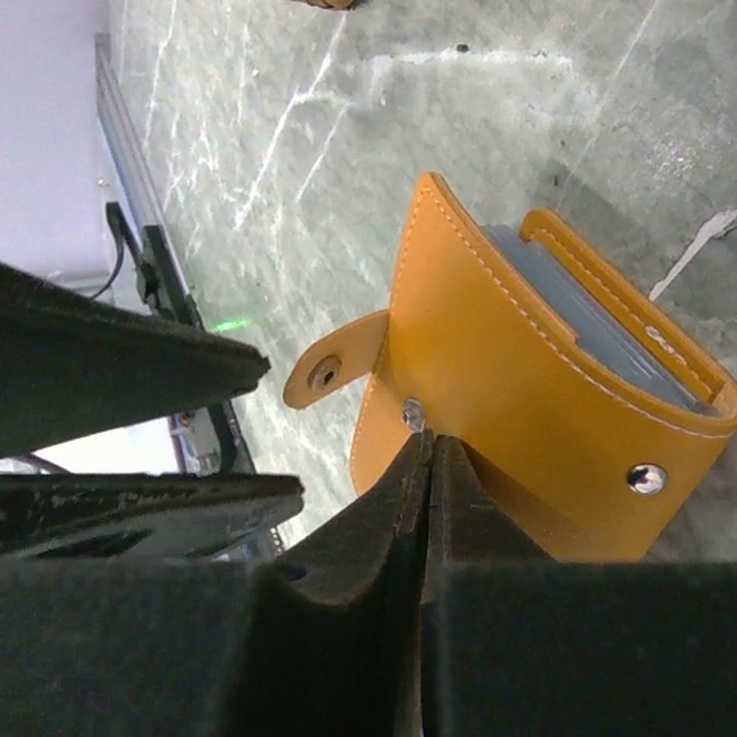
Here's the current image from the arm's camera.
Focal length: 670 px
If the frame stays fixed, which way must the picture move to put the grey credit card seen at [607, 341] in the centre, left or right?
Left.

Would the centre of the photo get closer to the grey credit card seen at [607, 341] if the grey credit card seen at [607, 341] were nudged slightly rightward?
No.

